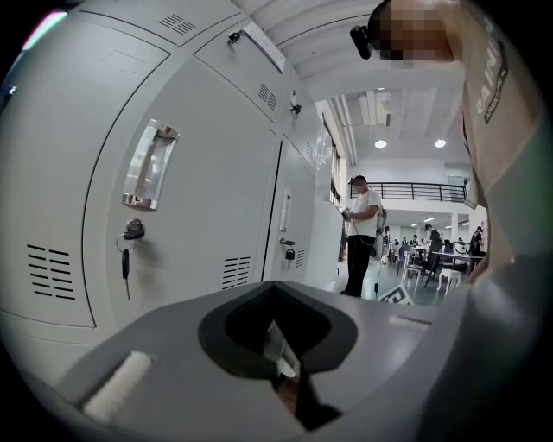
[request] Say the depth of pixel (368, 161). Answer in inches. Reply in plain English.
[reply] Judging by eye, pixel (368, 161) is 206.9 inches from the camera.
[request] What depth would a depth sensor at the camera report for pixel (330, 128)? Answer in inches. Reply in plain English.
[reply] Judging by eye, pixel (330, 128) is 150.7 inches from the camera.
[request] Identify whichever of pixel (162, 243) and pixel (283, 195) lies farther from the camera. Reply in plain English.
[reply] Comparing how far pixel (162, 243) and pixel (283, 195) are from the camera, the farther is pixel (283, 195).
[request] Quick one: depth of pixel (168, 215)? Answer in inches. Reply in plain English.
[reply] The distance between the camera and pixel (168, 215) comes out to 5.5 inches.
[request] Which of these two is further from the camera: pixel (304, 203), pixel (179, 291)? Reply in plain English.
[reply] Comparing pixel (304, 203) with pixel (179, 291), the object at greater depth is pixel (304, 203).
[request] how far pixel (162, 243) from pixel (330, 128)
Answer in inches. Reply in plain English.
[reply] The vector from pixel (162, 243) to pixel (330, 128) has a length of 210.7 inches.
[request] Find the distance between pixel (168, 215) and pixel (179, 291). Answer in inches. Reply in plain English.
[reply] The direct distance between pixel (168, 215) and pixel (179, 291) works out to 4.3 inches.
